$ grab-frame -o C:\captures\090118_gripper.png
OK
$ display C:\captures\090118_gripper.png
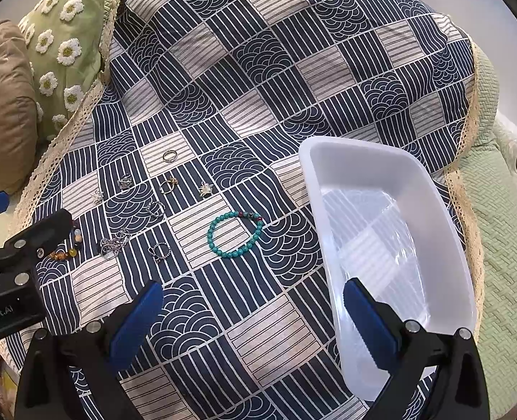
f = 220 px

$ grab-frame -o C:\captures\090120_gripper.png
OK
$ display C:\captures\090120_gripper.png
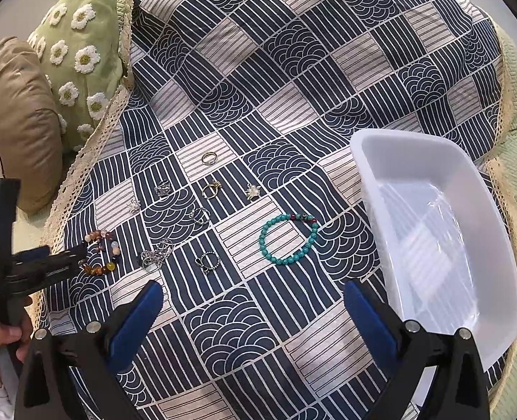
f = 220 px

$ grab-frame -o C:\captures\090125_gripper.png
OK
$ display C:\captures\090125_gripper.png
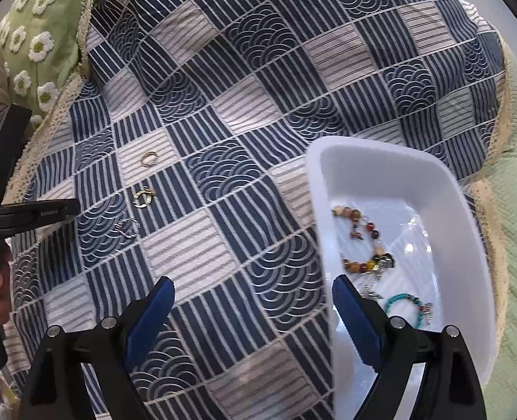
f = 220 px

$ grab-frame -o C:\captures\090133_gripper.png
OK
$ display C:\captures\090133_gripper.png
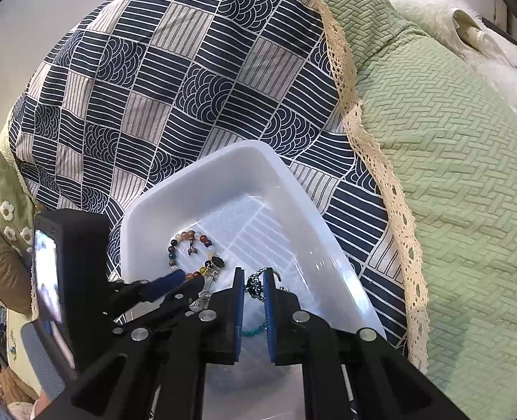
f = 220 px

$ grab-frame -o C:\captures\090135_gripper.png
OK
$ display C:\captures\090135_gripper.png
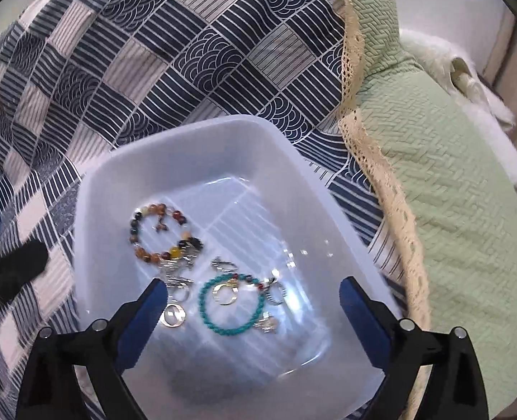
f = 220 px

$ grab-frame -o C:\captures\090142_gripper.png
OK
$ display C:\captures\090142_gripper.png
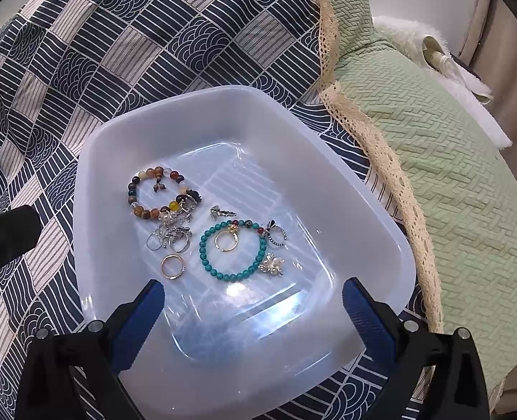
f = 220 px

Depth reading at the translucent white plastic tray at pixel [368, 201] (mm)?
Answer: 153
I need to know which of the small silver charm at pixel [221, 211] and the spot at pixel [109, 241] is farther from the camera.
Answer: small silver charm at pixel [221, 211]
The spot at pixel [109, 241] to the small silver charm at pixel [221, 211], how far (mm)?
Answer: 110
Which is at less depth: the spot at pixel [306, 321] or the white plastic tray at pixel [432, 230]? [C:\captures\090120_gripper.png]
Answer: spot at pixel [306, 321]
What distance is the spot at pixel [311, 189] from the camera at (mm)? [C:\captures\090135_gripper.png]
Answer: 180
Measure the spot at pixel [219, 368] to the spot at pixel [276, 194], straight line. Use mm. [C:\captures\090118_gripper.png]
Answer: 215
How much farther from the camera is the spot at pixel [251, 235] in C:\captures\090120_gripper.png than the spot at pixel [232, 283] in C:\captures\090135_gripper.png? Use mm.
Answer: 40
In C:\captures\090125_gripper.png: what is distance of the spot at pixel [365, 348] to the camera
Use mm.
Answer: 68
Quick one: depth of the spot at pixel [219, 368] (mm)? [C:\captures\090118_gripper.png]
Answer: 172
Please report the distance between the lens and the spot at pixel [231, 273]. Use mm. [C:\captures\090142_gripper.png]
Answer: 184
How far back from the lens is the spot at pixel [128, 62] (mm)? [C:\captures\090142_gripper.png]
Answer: 232
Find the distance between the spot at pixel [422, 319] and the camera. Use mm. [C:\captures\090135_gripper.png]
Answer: 133
